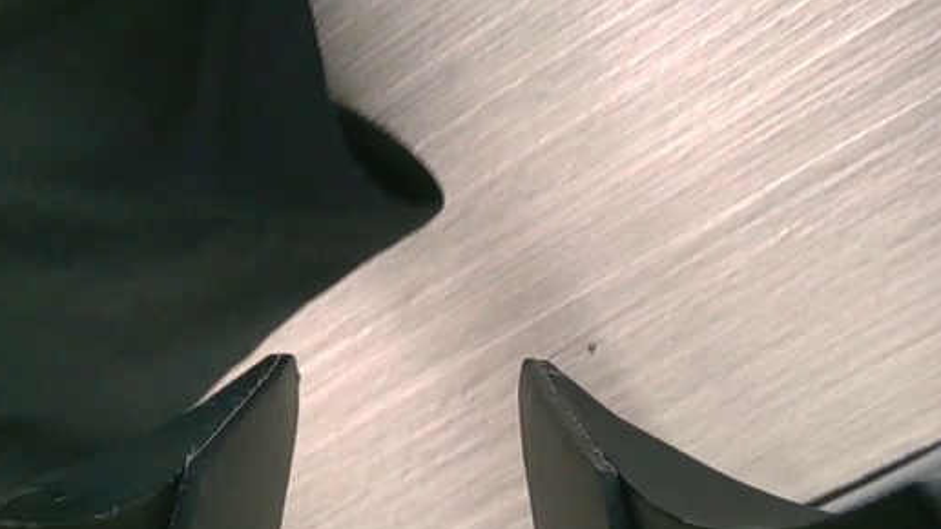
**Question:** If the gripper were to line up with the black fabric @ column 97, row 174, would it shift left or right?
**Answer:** left

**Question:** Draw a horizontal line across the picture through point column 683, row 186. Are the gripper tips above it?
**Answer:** no

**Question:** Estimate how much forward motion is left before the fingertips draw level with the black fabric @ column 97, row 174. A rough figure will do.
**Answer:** about 5 cm

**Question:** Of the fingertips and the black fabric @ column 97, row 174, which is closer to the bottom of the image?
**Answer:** the fingertips

